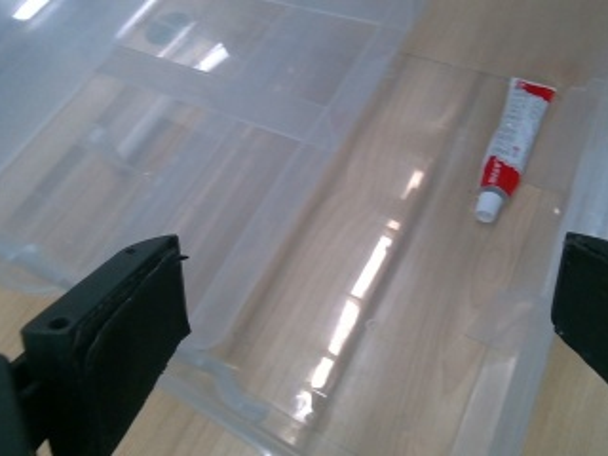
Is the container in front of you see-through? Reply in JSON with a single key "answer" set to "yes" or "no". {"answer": "yes"}
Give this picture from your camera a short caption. Small tube in a clear plastic box
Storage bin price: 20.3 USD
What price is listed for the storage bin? 20.3 USD
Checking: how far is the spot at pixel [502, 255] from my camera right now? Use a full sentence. Relative to the camera, the spot at pixel [502, 255] sits at a depth of 27.1 cm.
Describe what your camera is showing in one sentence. Between two black gripper fingers, a clear plastic container sits on a light wood-grain surface with a small red-and-white tube inside it.
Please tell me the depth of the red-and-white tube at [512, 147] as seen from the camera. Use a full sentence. From where the picture was taken, the red-and-white tube at [512, 147] is about 28.6 cm away.
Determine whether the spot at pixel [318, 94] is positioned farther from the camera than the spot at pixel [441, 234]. Yes
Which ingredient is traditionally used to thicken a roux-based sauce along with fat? Flour
